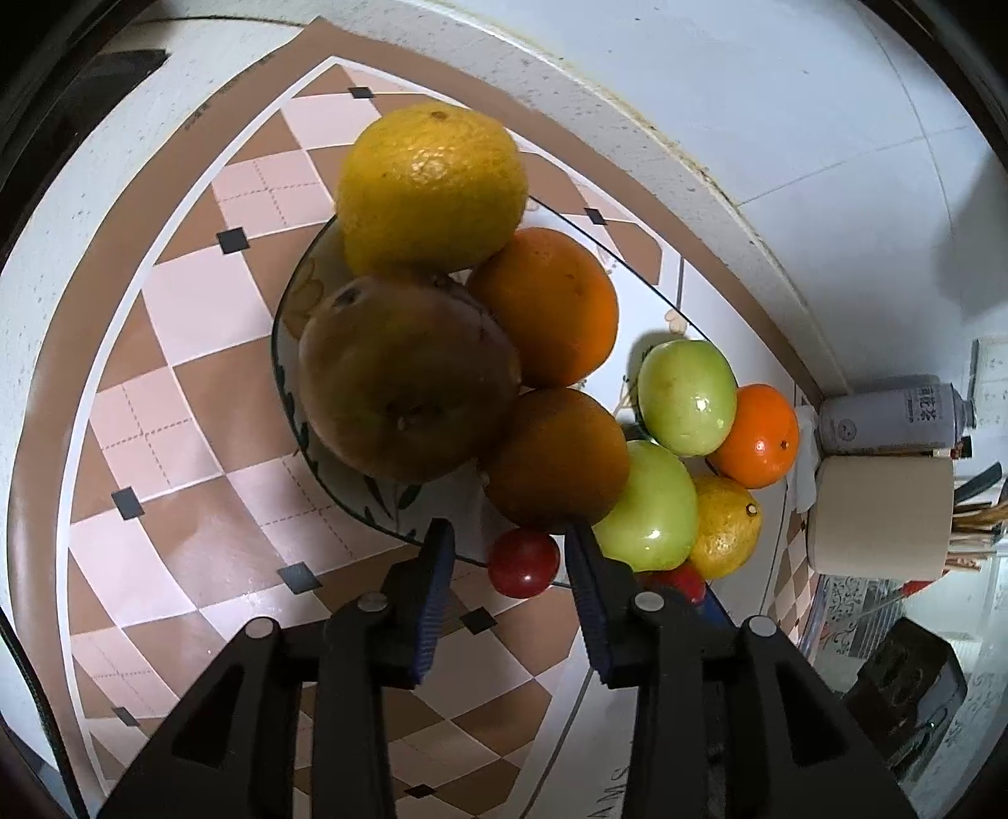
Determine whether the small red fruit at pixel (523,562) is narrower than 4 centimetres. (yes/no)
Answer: yes
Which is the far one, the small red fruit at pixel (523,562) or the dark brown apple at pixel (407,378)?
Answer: the small red fruit
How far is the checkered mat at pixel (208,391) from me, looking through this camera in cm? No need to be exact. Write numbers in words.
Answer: twelve centimetres
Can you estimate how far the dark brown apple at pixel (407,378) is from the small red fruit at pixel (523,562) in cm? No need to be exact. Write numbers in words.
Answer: seven centimetres
